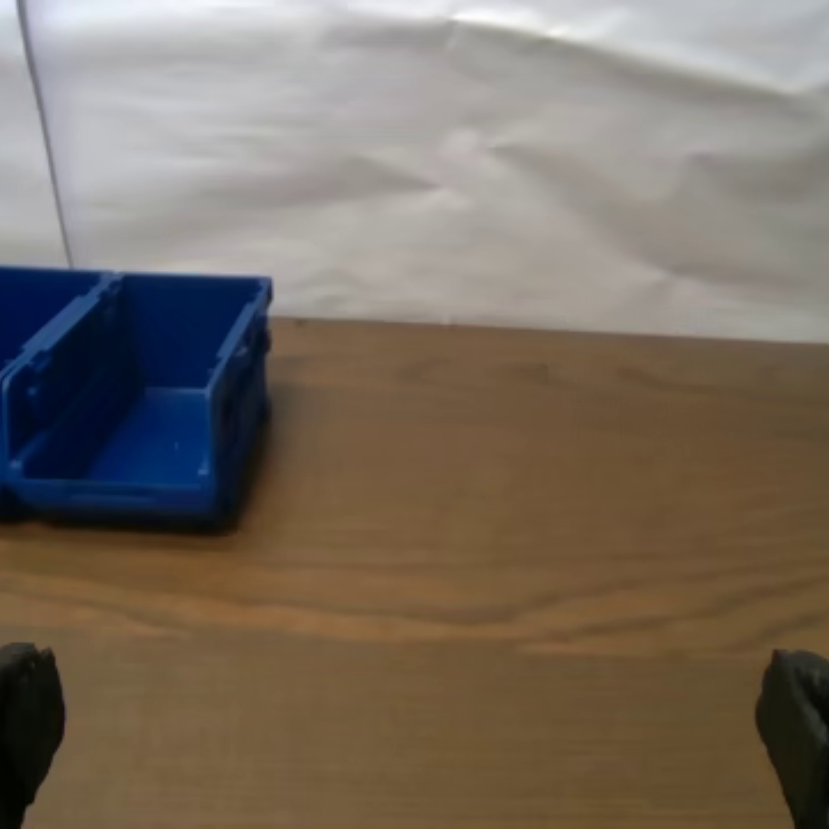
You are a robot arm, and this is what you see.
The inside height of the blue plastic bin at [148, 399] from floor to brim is 7.9 cm.
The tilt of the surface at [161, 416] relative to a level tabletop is 0°.
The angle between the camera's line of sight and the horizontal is 30°.
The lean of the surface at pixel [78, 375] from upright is 1°.
